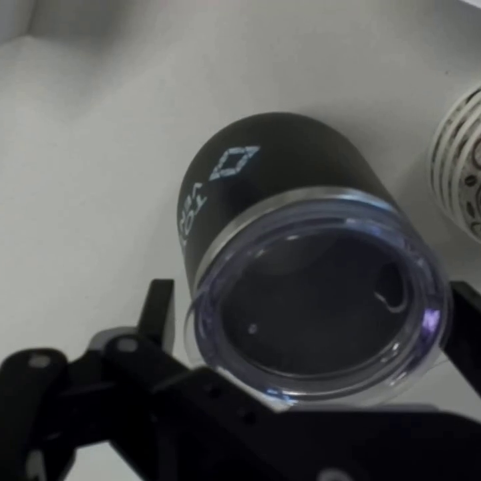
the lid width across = 0.077 m.
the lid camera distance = 0.165 m.
